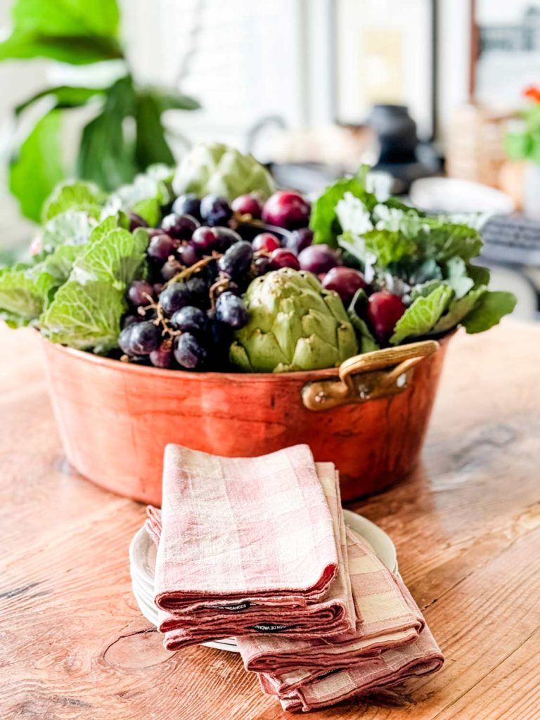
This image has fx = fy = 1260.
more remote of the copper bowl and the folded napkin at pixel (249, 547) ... The copper bowl
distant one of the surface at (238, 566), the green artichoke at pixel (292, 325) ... The green artichoke at pixel (292, 325)
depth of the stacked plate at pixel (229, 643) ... 91.3 cm
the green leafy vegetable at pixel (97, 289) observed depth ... 105.7 cm
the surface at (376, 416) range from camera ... 108.2 cm
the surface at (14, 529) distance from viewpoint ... 109.5 cm
